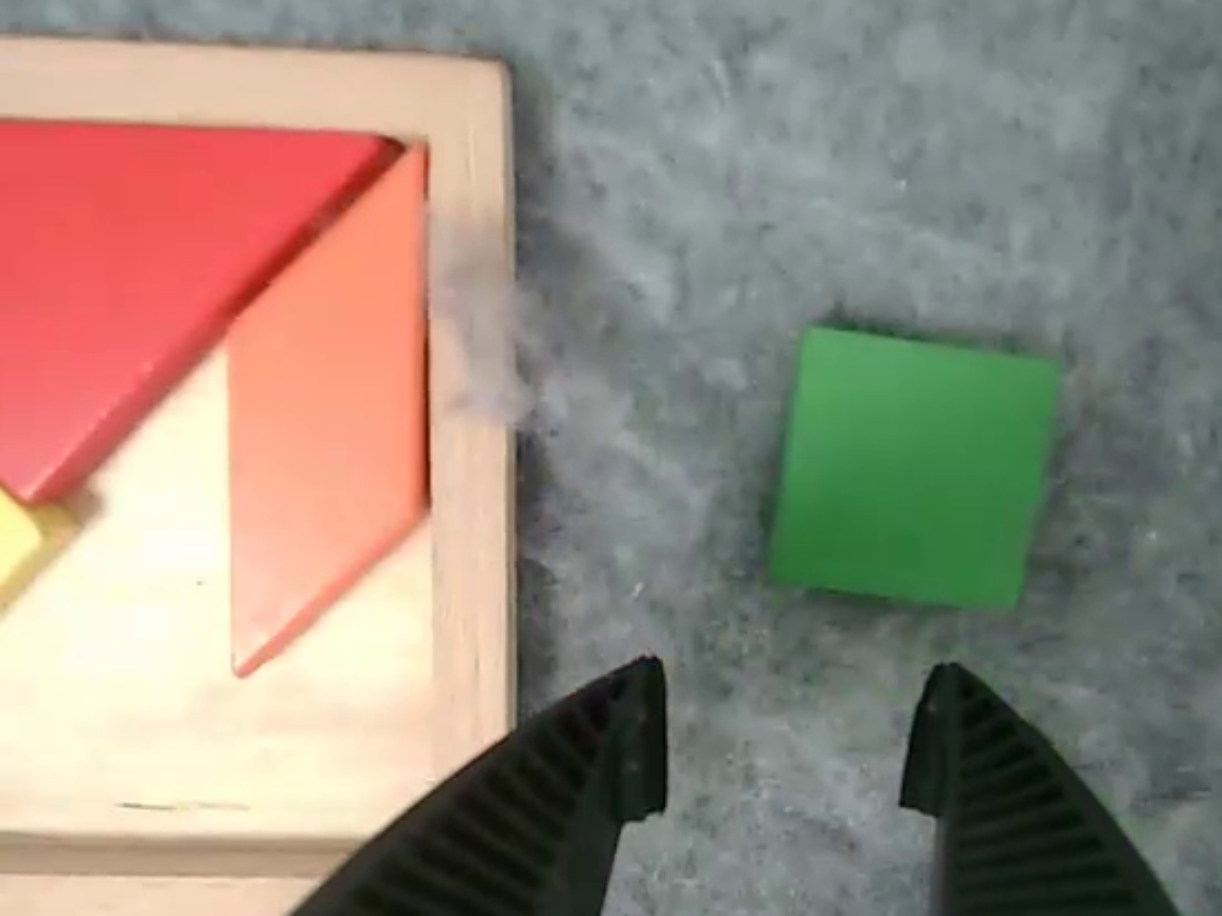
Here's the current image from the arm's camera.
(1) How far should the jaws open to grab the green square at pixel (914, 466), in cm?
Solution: 3.9 centimetres
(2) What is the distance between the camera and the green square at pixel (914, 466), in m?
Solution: 0.145 metres
